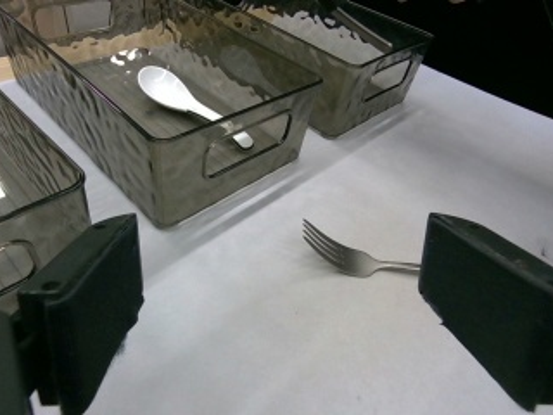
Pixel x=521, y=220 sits 33.4 centimeters from the camera.
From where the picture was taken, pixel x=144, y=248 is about 24.2 centimeters away.
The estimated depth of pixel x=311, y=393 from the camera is 19.7 centimeters.
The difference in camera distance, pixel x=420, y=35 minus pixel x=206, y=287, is 18.3 centimeters.
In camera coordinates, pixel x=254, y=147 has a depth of 33.6 centimeters.
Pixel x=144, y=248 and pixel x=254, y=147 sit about 14.1 centimeters from each other.
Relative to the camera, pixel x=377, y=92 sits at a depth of 38.3 centimeters.
